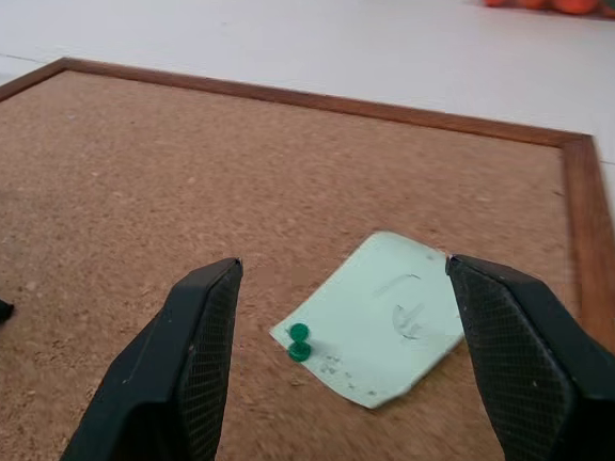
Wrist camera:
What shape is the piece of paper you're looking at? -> It is roughly square, with rounded corners.
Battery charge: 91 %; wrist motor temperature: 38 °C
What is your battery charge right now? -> My battery charge is at 91 %.
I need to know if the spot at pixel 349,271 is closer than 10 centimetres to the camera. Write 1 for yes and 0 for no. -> 0
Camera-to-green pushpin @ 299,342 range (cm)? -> 13.8 centimetres
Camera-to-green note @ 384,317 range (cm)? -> 14.7 centimetres
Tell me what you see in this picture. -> I see a wood-framed cork board with a pale green note held by a green pushpin, with my two black gripper fingers on either side and some blurry orange-red objects in the background at the top right.
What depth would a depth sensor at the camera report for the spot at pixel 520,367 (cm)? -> 6.9 centimetres
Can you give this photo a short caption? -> A pale green note pinned to a framed cork board, seen between two black gripper fingers.
